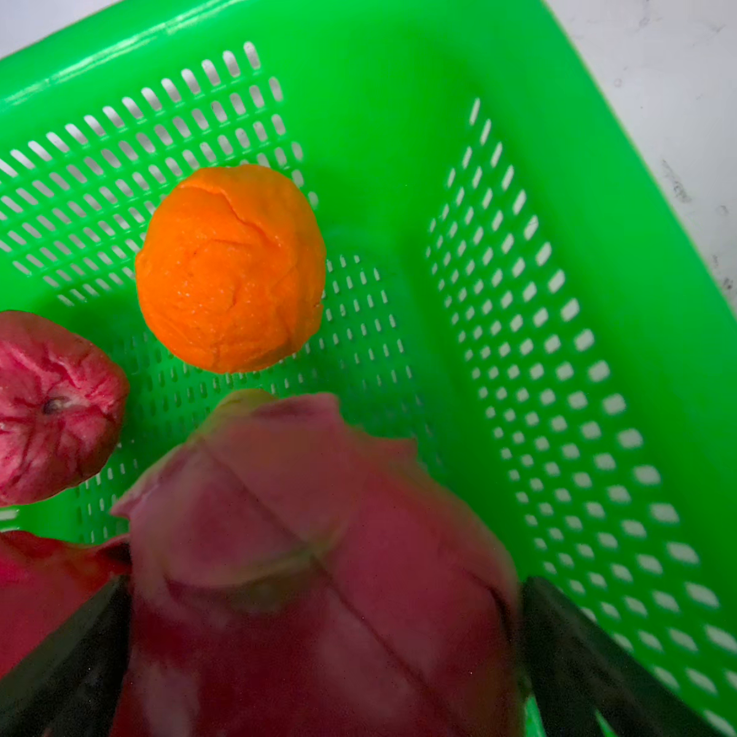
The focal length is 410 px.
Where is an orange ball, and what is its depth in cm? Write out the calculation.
Location: (230, 266)
Edge pixels: (136, 278), (325, 260)
Span in the image = √((325 - 136)² + (278 - 260)²) = 190 px
Physical span ≈ 6.5 cm
Depth = focal length × physical span / span in the image = 410 × 6.5 / 190 = 14.0 cm
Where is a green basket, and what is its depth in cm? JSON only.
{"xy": [696, 320], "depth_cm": 7.8}
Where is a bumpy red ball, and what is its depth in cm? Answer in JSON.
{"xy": [21, 407], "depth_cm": 14.8}
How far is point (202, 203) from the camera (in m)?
0.131
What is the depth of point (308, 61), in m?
0.133
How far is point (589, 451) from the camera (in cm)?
10.7
